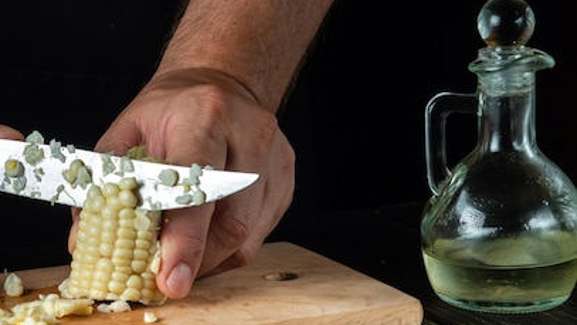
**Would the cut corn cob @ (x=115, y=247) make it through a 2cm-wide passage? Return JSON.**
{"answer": false}

